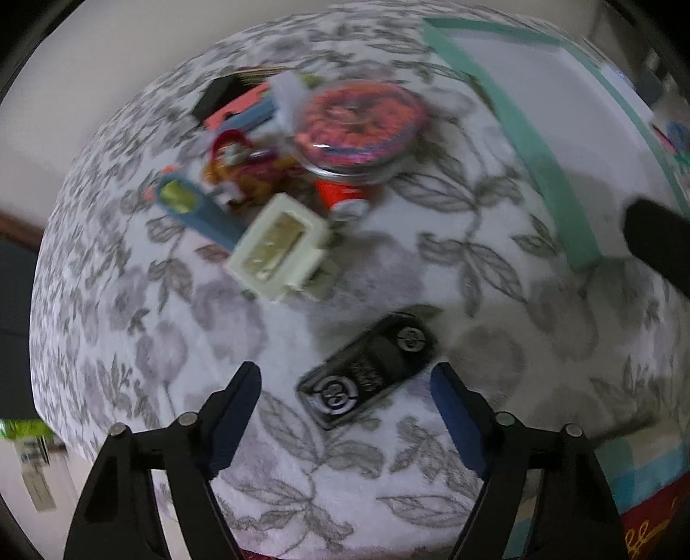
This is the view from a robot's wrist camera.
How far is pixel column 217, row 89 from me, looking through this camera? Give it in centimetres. Around 17.6 centimetres.
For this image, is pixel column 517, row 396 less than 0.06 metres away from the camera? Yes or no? No.
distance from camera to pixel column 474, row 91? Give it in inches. Around 5.9 inches.
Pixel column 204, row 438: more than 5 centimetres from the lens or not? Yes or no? Yes.
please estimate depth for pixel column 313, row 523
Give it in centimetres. Around 12.1 centimetres.
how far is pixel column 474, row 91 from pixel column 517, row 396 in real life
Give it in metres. Around 0.229 metres.
